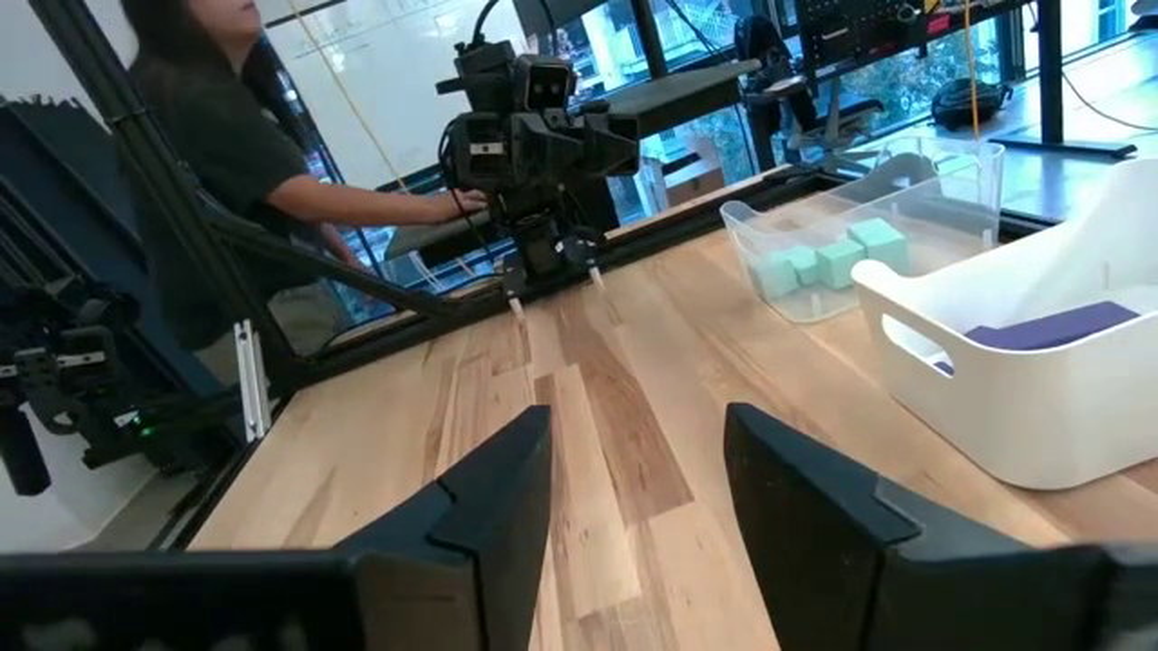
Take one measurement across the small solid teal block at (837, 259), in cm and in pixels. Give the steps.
Real span ≈ 3.7 cm
Endpoints: (825, 285), (848, 240)
Span in the image = √((848 - 825)² + (285 - 240)²) = 51 px
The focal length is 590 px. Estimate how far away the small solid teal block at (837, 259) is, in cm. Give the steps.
Distance from the camera = focal length × real span / span in the image = 590 × 3.7 / 51 = 42.8 cm
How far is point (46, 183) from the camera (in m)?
2.238
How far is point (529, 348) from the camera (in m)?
0.614
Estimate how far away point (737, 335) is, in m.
0.490
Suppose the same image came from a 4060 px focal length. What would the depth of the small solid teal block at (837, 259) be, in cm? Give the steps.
Distance from the camera = focal length × real span / span in the image = 4060 × 3.7 / 51 = 294.5 cm
